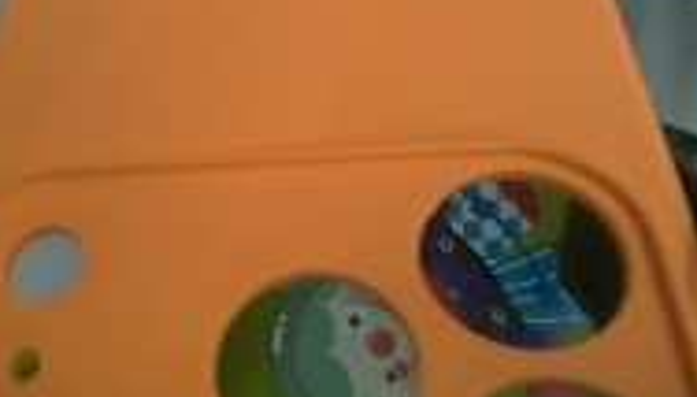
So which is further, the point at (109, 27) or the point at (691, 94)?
The point at (691, 94)
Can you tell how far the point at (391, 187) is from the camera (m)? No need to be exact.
0.07 meters
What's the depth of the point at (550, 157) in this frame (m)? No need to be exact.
0.08 meters
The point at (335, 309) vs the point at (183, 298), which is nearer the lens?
The point at (183, 298)
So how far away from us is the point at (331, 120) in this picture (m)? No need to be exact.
0.08 meters
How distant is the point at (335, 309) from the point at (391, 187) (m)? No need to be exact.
0.10 meters
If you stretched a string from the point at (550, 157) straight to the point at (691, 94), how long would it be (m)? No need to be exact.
0.18 meters
